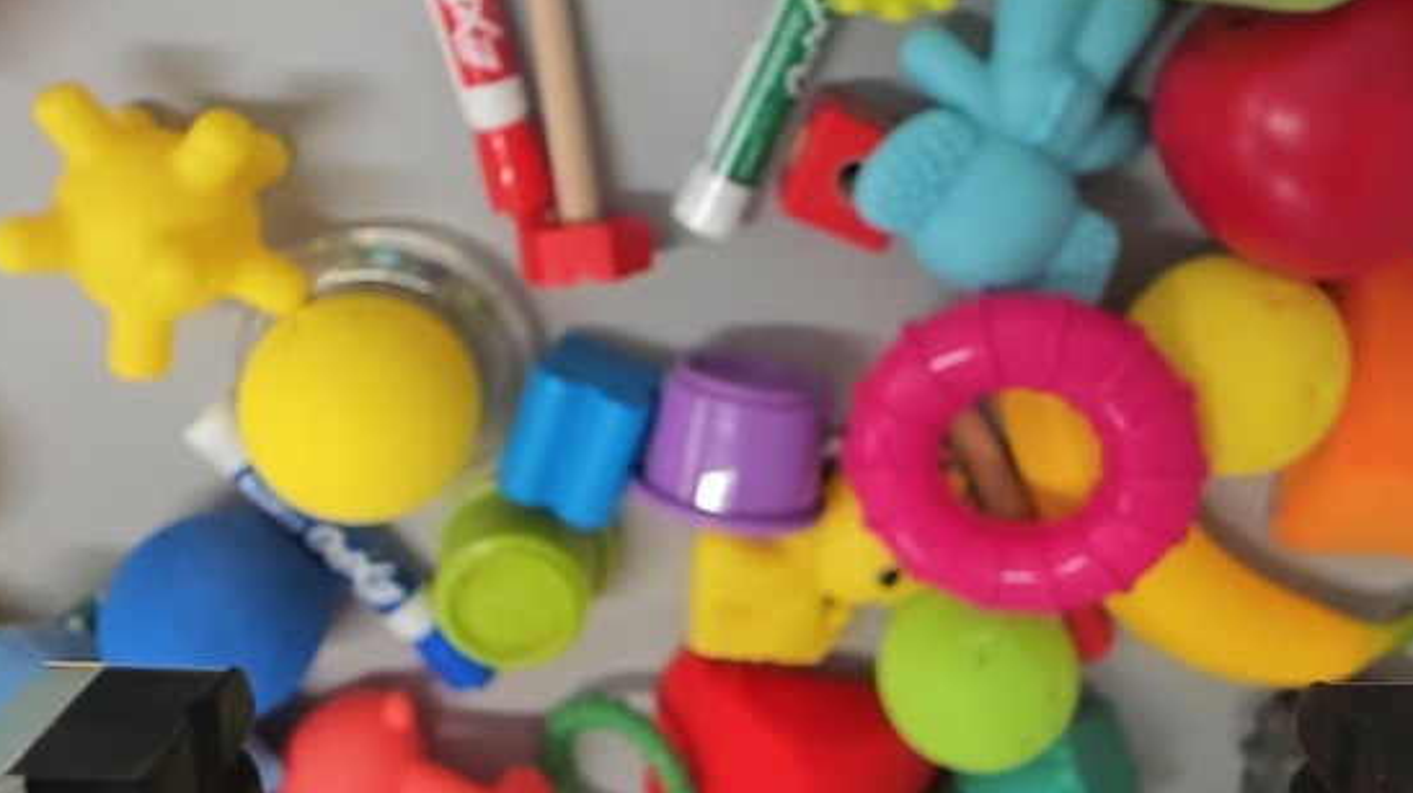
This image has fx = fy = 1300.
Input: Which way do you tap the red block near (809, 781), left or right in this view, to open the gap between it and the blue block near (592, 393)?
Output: right
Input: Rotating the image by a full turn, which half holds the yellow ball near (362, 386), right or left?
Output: left
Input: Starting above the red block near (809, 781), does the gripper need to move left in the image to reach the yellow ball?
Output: yes
